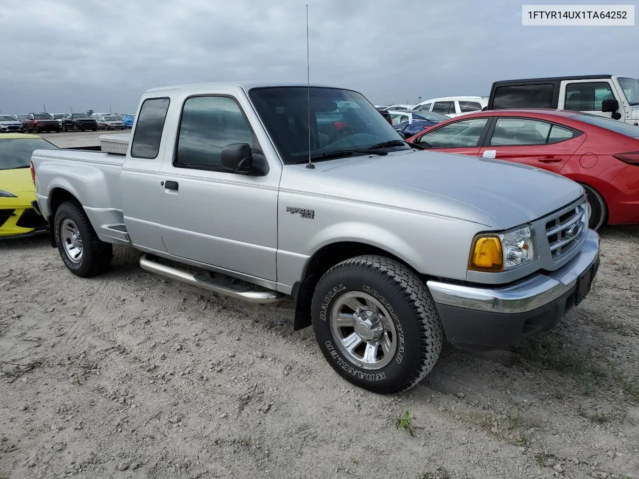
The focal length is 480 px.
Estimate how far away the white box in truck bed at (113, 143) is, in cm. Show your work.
Edges: (98, 139), (131, 137)
True size ≈ 33.5 cm
Size in pixels = √((131 - 98)² + (139 - 137)²) = 33 px
Distance from the camera = focal length × true size / size in pixels = 480 × 33.5 / 33 = 487.3 cm
